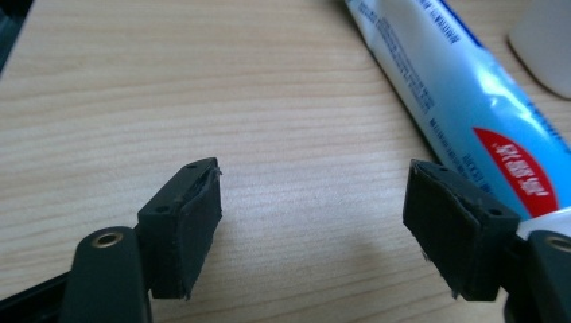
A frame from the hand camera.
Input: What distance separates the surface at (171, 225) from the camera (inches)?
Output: Somewhere near 2.5 inches.
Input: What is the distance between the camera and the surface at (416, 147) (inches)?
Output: Around 5.5 inches.
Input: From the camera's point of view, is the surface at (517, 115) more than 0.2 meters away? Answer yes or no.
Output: No.
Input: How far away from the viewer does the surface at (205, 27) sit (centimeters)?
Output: I'd say 16.7 centimeters.
